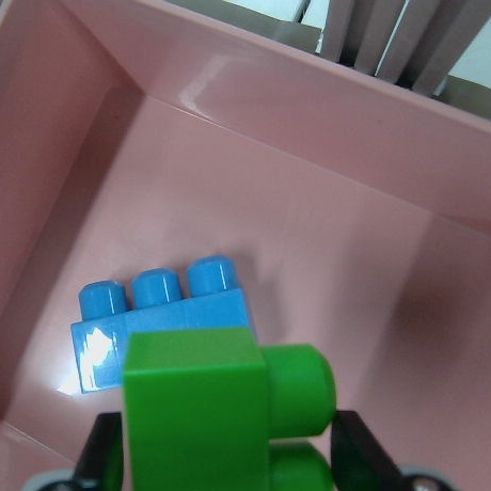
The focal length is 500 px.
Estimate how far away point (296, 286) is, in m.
0.28
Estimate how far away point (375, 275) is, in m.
0.28
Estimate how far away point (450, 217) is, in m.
0.27
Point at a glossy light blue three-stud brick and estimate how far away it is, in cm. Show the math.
Location: (216, 304)
Edges: (73, 342), (246, 302)
Apparent size = sqrt((246 - 73)^2 + (342 - 302)^2) = 178 px
Real size ≈ 9.4 cm
Depth = focal length * real size / apparent size = 500 * 9.4 / 178 = 26.4 cm
